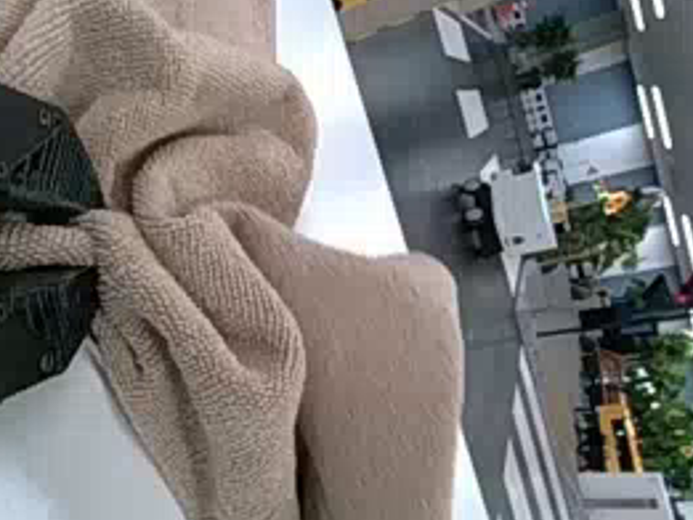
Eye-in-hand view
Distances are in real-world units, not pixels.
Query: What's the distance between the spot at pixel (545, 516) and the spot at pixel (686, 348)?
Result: 6.91 m
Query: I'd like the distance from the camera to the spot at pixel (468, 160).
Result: 6.06 m
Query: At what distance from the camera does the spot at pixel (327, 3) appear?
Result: 0.49 m
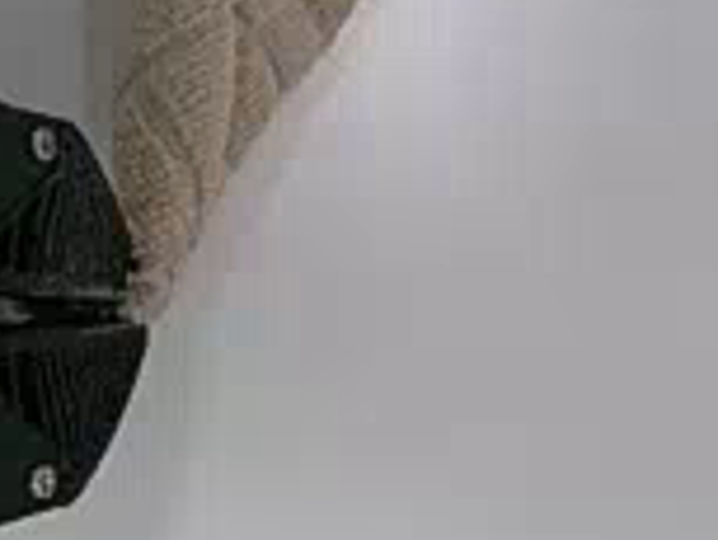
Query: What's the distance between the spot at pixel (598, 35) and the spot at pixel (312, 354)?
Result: 0.19 m
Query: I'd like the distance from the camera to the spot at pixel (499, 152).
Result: 0.36 m
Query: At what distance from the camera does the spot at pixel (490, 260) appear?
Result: 0.35 m
